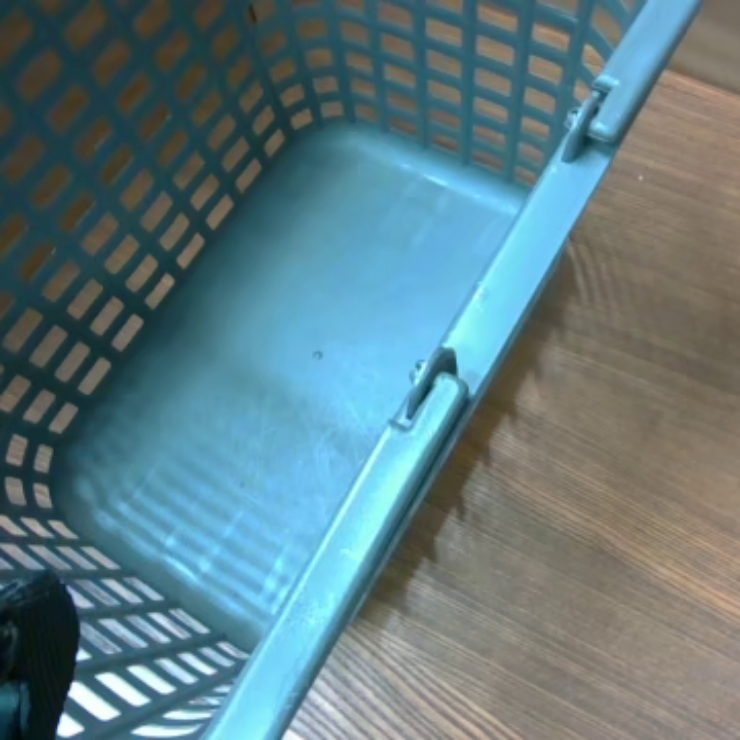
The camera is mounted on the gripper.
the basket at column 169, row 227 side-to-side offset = Left 17.4 cm.
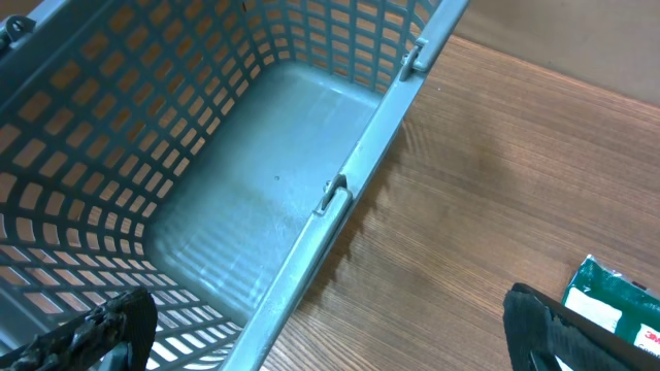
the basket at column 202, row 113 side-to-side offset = Left 17.3 cm.
